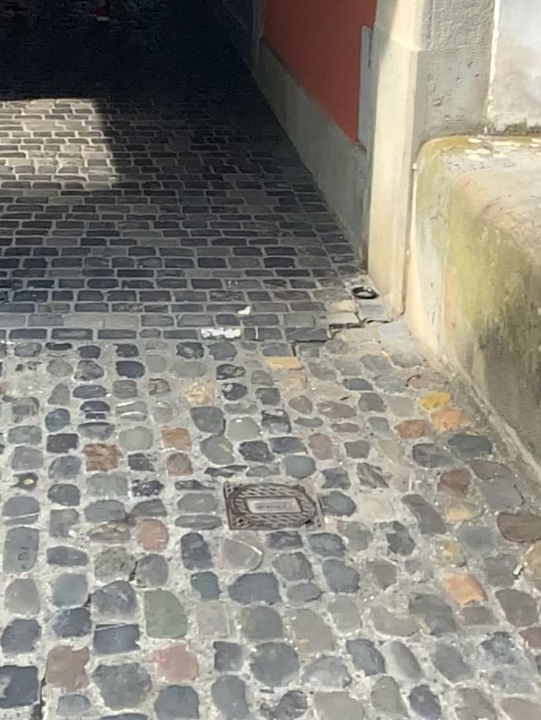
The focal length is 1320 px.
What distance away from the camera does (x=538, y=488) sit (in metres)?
2.91

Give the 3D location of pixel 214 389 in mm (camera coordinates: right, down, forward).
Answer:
(-141, 72, 3373)

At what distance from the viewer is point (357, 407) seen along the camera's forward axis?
3323mm

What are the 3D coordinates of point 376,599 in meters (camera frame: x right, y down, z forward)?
(0.20, 0.46, 2.61)

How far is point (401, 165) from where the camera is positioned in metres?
3.60

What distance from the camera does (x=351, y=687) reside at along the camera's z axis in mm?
2376

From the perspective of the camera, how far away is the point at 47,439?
309cm

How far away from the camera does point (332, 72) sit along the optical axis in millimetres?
4452

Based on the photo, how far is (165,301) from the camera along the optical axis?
3839 mm

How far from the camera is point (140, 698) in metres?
2.31

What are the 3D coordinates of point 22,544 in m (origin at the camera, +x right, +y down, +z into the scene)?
(-0.50, 0.37, 2.70)

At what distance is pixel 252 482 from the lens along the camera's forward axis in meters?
2.99
